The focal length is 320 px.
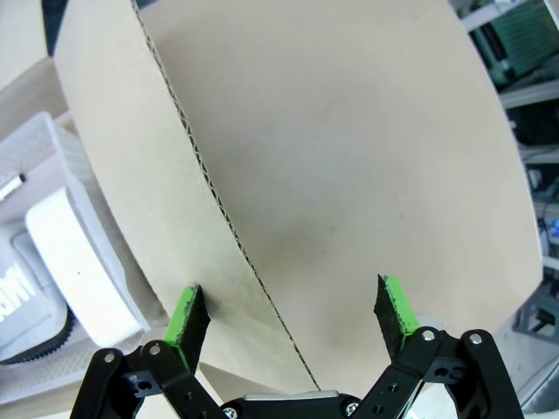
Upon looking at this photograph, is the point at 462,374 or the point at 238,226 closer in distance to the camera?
the point at 462,374

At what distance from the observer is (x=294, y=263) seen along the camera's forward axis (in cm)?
32.1

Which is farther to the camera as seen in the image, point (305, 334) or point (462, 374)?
point (305, 334)

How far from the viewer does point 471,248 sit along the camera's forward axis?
0.36 metres

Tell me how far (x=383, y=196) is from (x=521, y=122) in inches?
52.37

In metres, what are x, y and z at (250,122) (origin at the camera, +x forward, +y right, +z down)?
(0.297, -0.029, -0.091)

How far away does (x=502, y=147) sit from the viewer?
1.156 feet

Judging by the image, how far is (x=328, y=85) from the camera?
305 mm

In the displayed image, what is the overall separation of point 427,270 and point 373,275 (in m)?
0.07

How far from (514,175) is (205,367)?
47.2 cm

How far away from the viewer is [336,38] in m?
0.30

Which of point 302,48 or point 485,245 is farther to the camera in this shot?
point 485,245

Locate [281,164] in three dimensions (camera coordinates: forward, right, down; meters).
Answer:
(0.307, 0.002, -0.051)

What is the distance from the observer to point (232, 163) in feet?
0.98

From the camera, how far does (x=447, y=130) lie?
0.33 m

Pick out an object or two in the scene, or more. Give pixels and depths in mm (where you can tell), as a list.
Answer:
- white case (79, 263)
- basket (34, 158): 243 mm

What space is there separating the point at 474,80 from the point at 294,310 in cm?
36.5

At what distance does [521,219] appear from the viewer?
14.68 inches
